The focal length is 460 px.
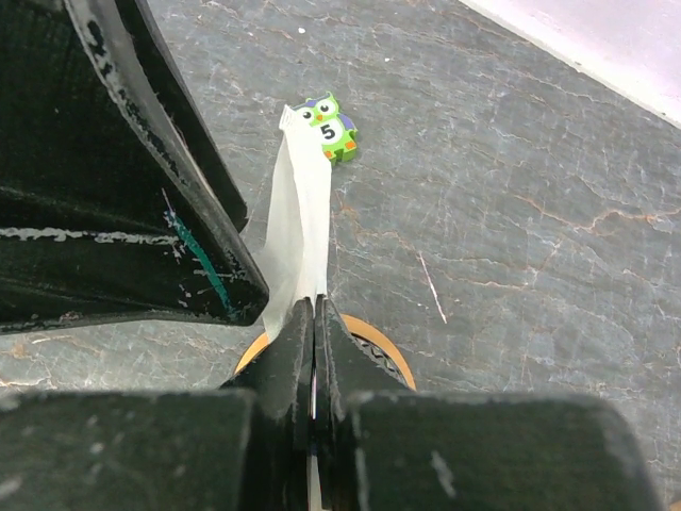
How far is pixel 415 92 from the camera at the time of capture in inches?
19.12

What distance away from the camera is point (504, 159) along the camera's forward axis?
18.54 inches

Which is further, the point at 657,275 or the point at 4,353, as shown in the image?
the point at 657,275

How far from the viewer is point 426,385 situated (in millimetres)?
392

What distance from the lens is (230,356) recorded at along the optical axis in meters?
0.382

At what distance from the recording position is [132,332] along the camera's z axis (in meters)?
0.379

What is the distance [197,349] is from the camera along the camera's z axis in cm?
38.0

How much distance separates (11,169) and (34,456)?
6.5cm

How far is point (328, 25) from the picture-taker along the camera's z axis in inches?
19.78

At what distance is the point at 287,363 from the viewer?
0.090 m

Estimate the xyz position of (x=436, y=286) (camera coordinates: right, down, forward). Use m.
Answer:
(0.086, 0.028, 0.420)

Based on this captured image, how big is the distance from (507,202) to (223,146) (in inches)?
11.06

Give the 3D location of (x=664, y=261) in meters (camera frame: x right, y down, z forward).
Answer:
(0.311, 0.006, 0.454)

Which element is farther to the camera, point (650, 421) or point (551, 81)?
point (551, 81)

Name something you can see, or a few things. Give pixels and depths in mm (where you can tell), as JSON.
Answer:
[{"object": "coffee filter", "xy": [302, 213]}, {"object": "dripper", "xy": [387, 351], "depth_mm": 302}]

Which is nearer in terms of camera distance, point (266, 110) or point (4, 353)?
point (4, 353)

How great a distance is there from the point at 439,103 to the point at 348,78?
0.099 m

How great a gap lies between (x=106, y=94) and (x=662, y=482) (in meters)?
0.487
